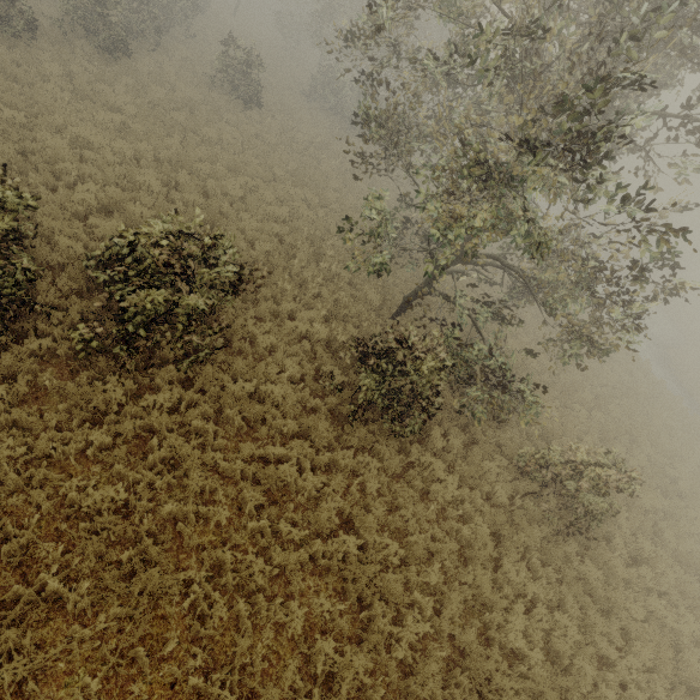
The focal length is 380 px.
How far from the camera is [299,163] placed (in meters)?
19.2

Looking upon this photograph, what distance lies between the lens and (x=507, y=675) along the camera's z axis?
22.1 ft

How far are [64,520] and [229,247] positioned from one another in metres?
5.19

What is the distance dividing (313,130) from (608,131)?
76.7 feet

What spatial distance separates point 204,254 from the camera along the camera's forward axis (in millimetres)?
7389

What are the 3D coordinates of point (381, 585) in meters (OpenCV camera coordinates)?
(0.57, 4.21, 6.76)

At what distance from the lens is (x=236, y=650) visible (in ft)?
17.2

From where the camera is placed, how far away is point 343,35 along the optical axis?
996 centimetres

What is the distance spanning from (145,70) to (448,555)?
22.4 meters

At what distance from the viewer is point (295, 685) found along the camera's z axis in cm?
545

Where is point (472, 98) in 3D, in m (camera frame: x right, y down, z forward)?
(3.44, -7.00, 10.82)

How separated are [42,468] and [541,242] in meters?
8.36

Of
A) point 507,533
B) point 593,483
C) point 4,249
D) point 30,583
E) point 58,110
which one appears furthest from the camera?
point 58,110

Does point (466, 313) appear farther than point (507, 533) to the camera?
Yes

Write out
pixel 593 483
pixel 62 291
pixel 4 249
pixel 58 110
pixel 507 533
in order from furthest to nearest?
pixel 58 110 → pixel 593 483 → pixel 507 533 → pixel 62 291 → pixel 4 249

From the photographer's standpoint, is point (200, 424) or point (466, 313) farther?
point (466, 313)

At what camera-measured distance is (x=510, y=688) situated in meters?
7.00

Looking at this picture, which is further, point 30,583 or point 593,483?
point 593,483

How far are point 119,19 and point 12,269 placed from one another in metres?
16.0

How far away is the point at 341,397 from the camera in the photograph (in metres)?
9.43

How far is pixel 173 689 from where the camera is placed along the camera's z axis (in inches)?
195

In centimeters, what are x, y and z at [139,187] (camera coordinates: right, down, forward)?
(-637, -491, 1179)

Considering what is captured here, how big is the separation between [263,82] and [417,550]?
28.7m
